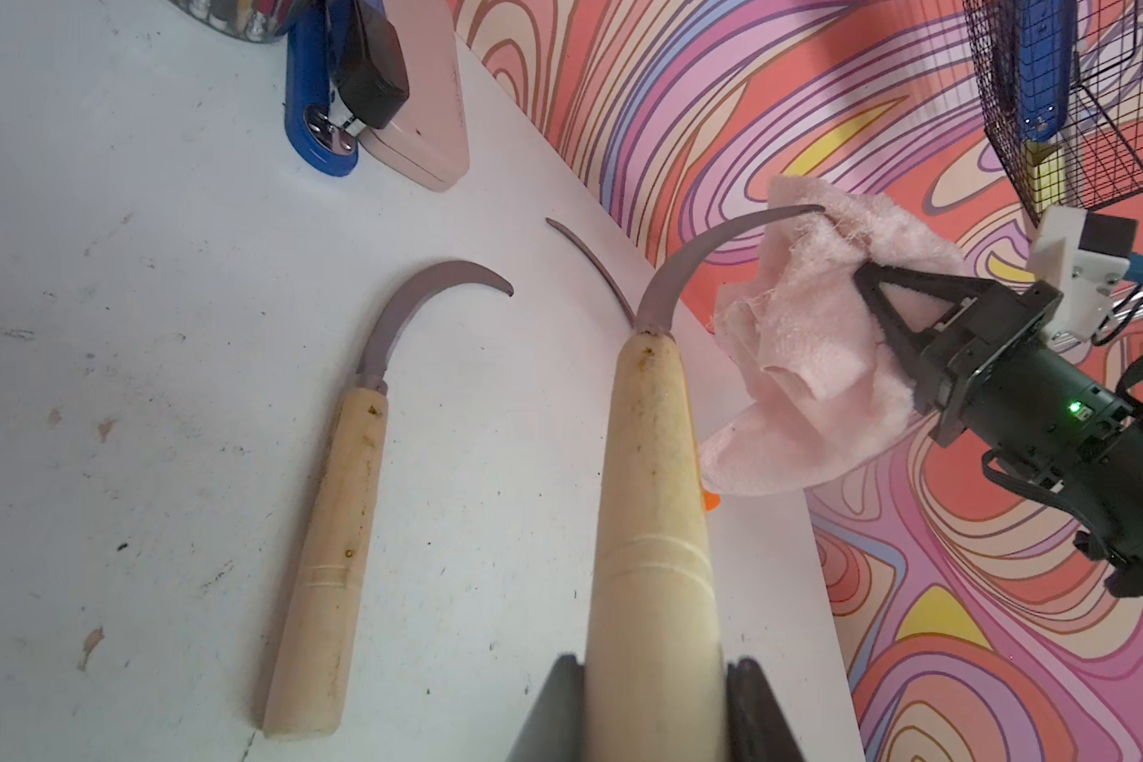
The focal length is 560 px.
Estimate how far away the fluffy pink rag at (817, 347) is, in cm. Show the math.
Actual size ≈ 19.3 cm
Edge pixels: (769, 493), (869, 196)
Size in pixels = √((869 - 769)² + (493 - 196)²) = 313 px
Distance = focal length · actual size / size in pixels = 560 · 19.3 / 313 = 34.5 cm
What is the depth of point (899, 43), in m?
0.56
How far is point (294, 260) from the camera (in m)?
0.27
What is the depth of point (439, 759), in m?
0.24
